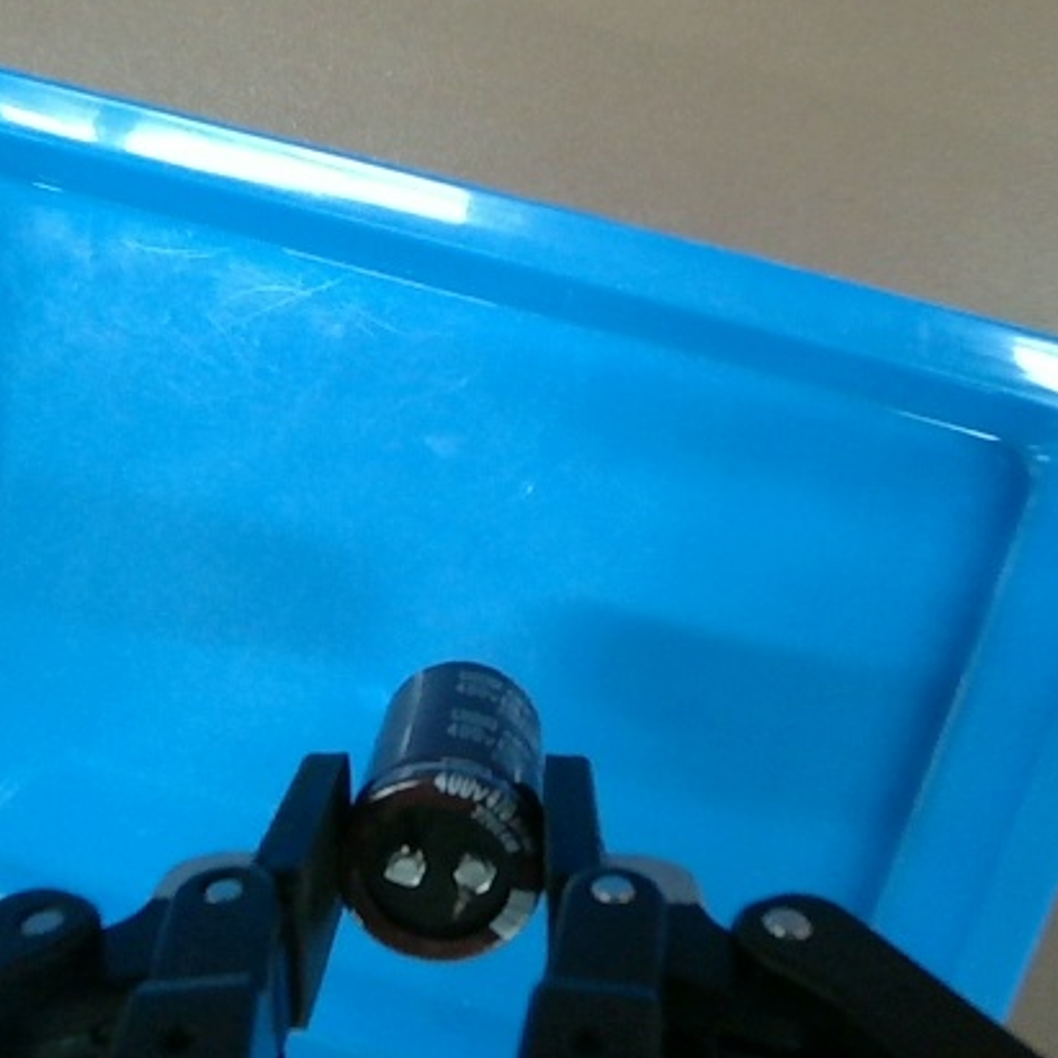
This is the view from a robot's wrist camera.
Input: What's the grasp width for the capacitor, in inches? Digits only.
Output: 1.1
